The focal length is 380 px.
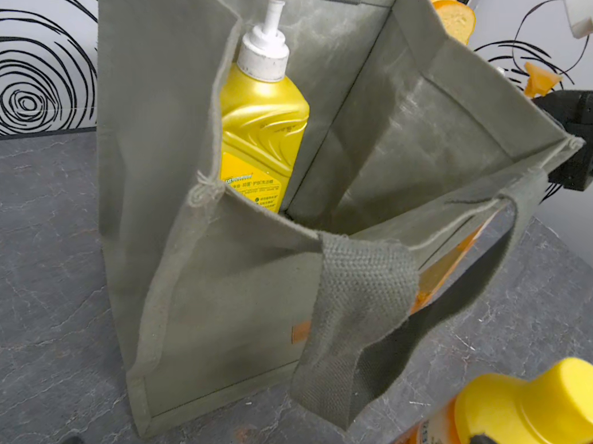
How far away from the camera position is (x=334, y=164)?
0.419m

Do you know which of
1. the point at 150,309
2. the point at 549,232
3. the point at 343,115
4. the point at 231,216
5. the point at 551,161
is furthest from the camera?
the point at 549,232

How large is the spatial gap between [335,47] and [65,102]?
40.6cm

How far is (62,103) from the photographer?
0.527 meters

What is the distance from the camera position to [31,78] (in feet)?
1.607

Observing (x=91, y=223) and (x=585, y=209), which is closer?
(x=91, y=223)

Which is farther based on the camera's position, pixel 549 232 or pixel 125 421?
pixel 549 232

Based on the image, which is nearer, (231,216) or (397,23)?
(231,216)

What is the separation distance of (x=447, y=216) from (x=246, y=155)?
0.543 ft

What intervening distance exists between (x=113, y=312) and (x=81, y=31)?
0.357m

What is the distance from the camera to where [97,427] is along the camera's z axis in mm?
300

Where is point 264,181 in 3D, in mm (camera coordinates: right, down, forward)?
(-29, -32, 331)

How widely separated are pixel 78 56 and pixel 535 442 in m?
0.600

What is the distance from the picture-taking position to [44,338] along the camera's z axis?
0.332m

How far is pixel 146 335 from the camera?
19.5cm

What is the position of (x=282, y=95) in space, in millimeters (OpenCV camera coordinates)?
(-12, -88, 287)

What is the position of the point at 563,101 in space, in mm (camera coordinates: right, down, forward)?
(201, -85, 305)

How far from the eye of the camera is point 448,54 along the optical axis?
0.275 metres

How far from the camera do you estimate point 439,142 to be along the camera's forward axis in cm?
30.0

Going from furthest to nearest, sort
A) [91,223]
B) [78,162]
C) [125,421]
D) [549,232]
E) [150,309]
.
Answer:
[549,232] > [78,162] > [91,223] > [125,421] > [150,309]

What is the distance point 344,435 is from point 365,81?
0.307 m

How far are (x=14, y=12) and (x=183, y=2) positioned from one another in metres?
0.405

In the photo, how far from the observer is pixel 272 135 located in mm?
299
